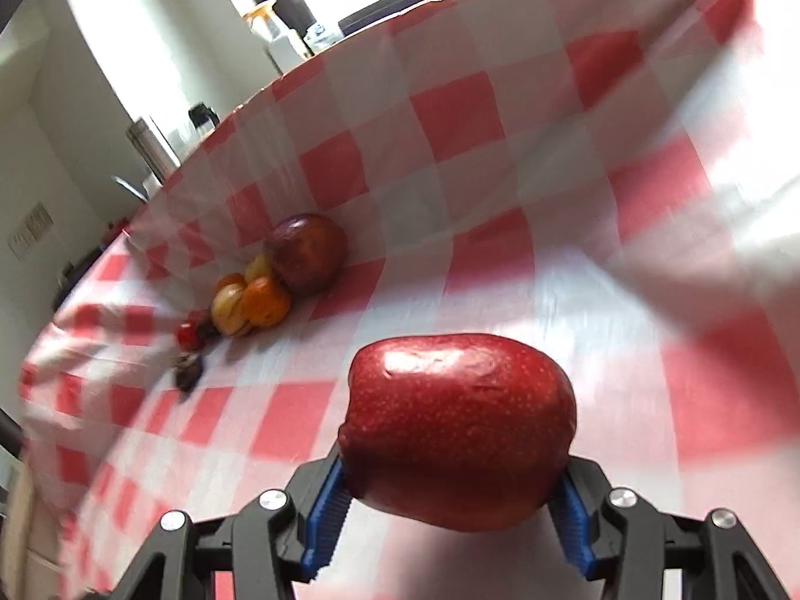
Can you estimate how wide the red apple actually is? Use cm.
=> 5.9 centimetres
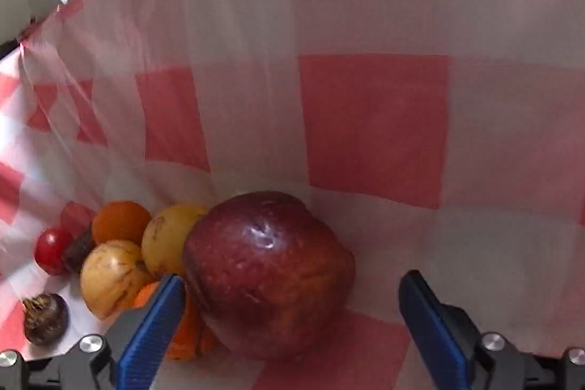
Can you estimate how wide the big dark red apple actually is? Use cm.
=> 5.9 centimetres
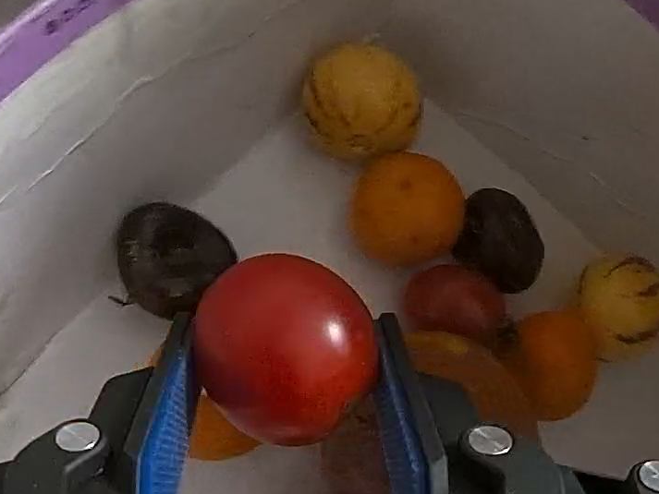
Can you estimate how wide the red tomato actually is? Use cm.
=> 3.5 centimetres
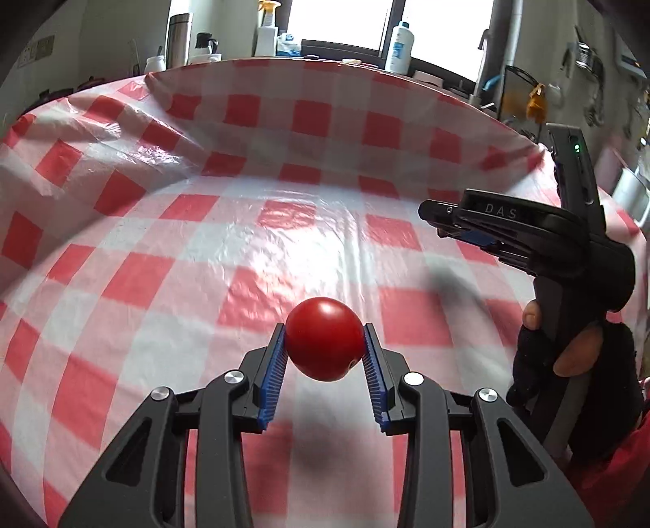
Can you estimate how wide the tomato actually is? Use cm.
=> 3.6 centimetres
